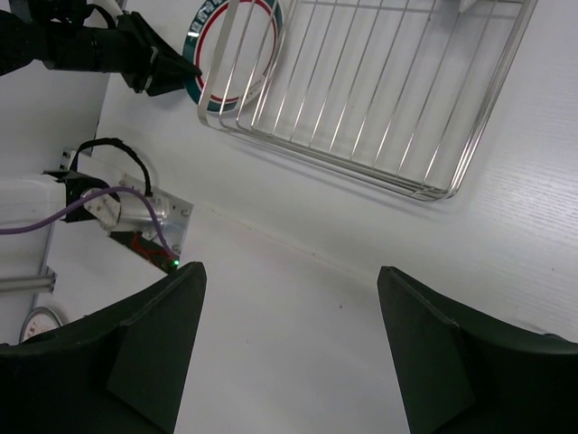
With respect to the fingers, the rack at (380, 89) is located on the right.
Depth-wise, along the approach, the rack lies in front of the fingers by 0.31 meters.
